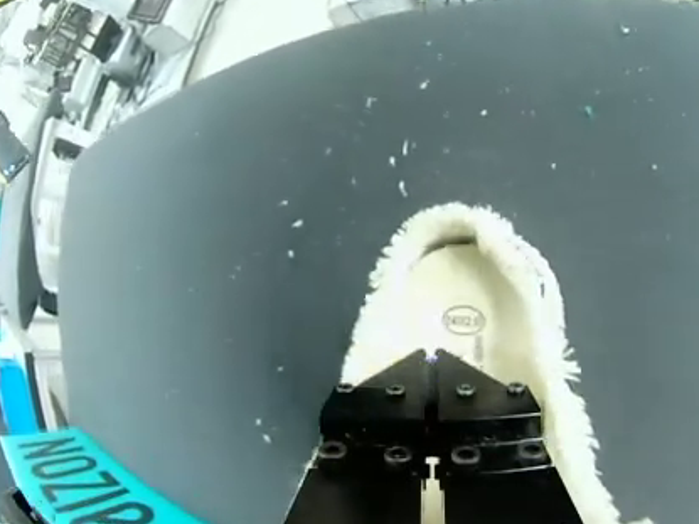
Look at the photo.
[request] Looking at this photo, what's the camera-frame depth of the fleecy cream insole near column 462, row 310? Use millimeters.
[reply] 116 millimeters
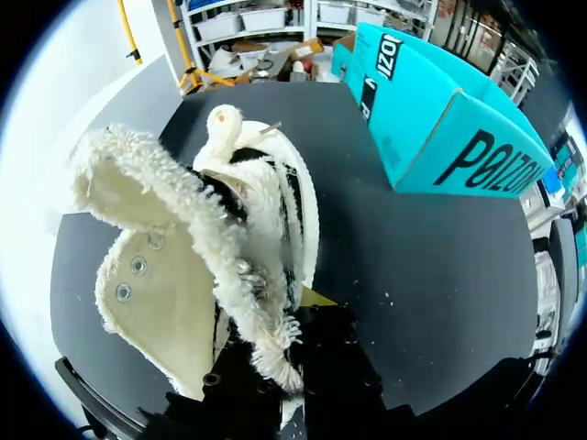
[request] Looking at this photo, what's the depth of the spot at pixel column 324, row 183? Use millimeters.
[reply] 226 millimeters
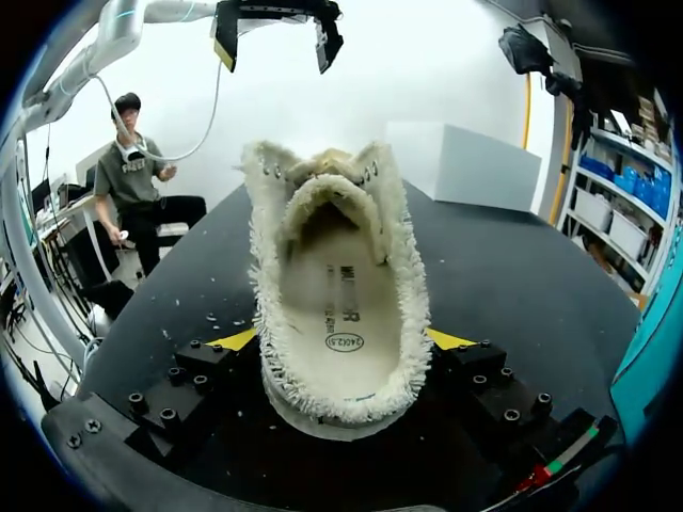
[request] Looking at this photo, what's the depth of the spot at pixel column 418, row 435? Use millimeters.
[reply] 71 millimeters
